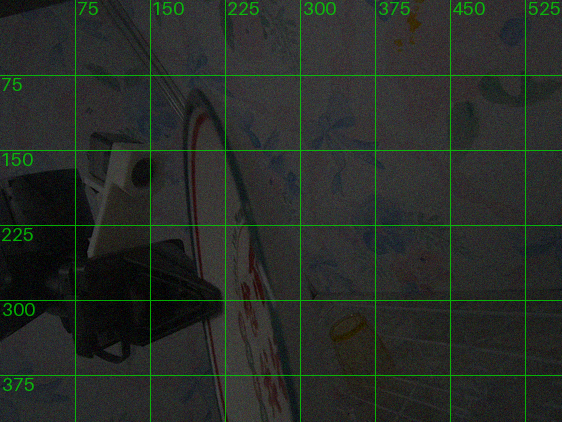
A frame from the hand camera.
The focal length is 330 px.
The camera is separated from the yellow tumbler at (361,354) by 49.7 centimetres.
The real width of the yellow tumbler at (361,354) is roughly 7.7 centimetres.
